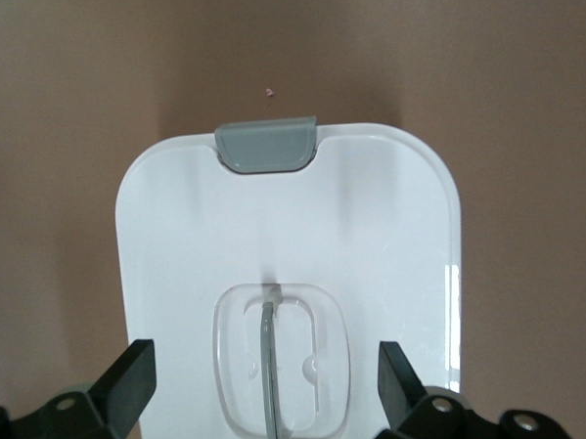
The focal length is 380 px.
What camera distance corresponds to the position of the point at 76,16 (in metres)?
0.41

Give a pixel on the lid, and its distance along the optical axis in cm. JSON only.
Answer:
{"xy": [385, 234], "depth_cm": 23.7}

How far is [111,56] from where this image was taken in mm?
411

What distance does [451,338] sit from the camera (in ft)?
0.79

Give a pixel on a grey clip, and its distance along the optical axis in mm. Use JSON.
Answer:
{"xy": [266, 147], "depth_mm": 236}

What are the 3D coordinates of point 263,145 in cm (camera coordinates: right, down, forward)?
(-1.8, -4.6, 23.6)

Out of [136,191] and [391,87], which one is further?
[391,87]

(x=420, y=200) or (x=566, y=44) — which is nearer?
(x=420, y=200)

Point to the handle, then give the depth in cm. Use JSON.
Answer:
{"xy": [269, 361], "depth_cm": 25.9}

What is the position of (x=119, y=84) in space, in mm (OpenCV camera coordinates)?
(-191, -149, 414)

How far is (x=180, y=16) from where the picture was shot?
1.285 ft

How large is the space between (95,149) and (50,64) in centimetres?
10.8

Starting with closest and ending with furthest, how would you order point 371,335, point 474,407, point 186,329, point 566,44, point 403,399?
point 403,399 → point 371,335 → point 186,329 → point 566,44 → point 474,407

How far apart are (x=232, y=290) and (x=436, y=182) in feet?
0.50

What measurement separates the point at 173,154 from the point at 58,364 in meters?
0.39

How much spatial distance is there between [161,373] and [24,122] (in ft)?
1.16

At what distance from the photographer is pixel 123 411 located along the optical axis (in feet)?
0.40

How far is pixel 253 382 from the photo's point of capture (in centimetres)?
27.4

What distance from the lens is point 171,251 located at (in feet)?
0.87

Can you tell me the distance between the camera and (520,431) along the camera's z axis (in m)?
0.09
